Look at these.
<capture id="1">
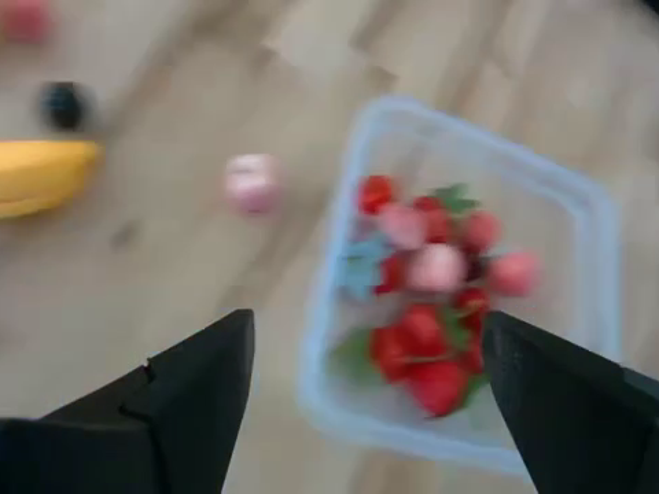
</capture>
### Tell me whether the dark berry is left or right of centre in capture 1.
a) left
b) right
a

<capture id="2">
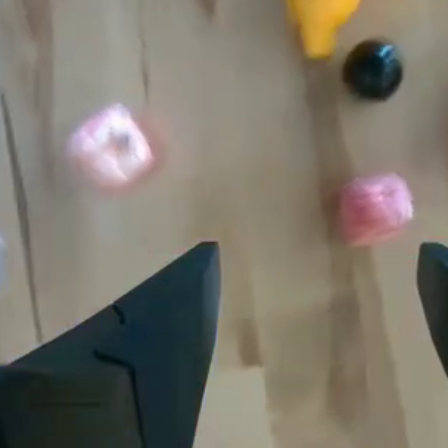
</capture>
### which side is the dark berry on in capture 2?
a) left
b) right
b

